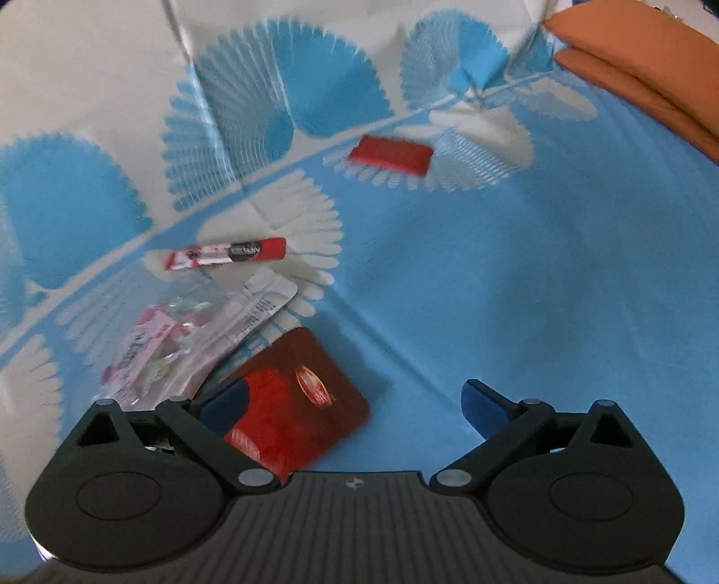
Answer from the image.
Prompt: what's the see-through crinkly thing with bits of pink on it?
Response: a clear plastic packet

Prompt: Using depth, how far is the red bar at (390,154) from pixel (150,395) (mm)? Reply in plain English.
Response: It comes to 305 millimeters.

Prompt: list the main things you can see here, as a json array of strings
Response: ["black gripper", "blue and white patterned cloth", "dark red and brown packet", "clear plastic packet", "thin red stick-shaped packet", "small red block-shaped item", "folded orange-brown fabric"]

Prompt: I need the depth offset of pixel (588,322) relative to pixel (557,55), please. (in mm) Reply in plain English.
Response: Around -331 millimeters, I think.

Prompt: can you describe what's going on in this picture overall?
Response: a black gripper with two open fingers is held over a blue and white patterned cloth. a few small items are spread on the cloth, including a clear plastic packet and some red packet-like things. some folded orange-brown fabric sits in the top right corner.

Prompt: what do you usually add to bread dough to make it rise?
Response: yeast

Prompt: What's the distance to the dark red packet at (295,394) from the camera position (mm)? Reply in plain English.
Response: Roughly 182 millimeters from the viewpoint.

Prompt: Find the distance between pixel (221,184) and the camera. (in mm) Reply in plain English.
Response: 277 millimeters or so.

